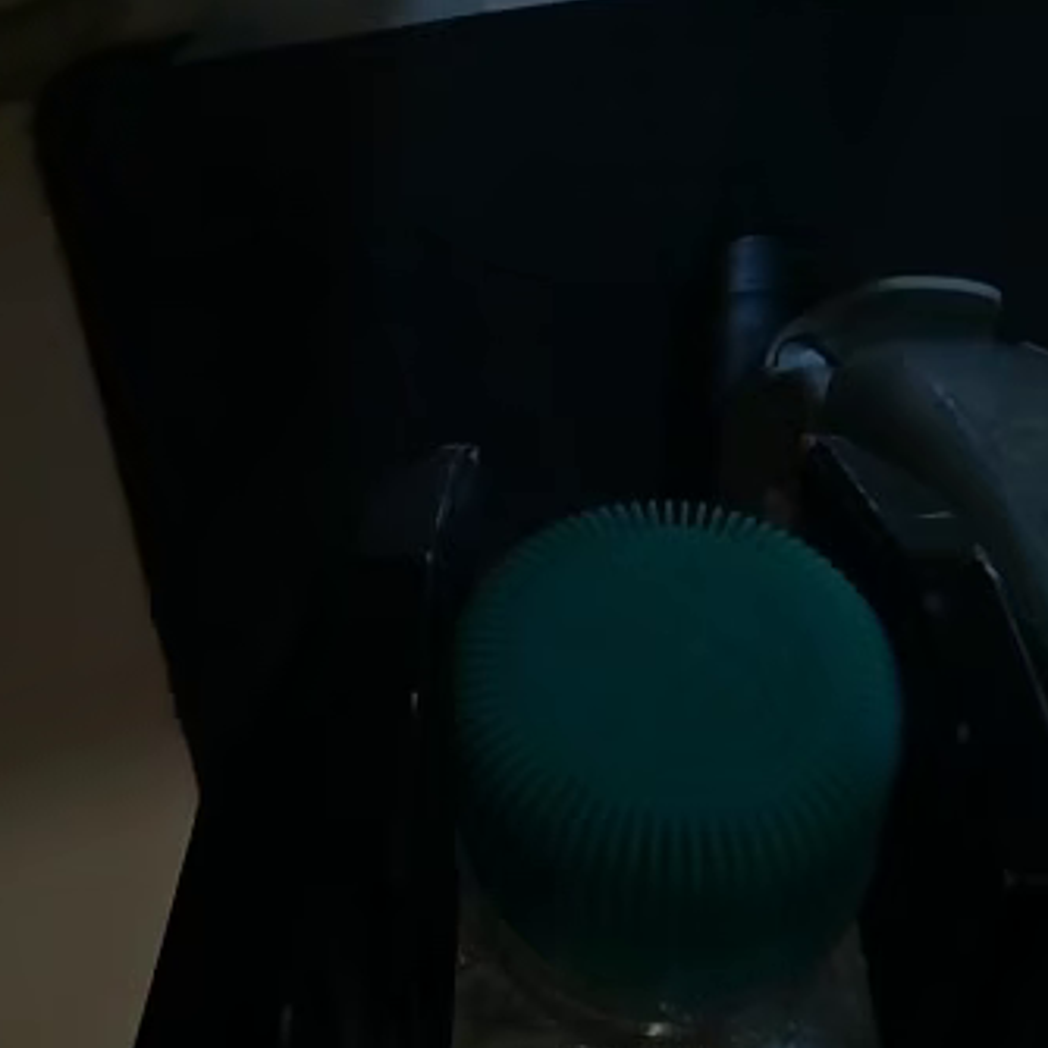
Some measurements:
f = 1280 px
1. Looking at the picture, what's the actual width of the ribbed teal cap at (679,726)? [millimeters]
Around 26 mm.
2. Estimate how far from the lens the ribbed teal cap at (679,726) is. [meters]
Around 0.073 m.
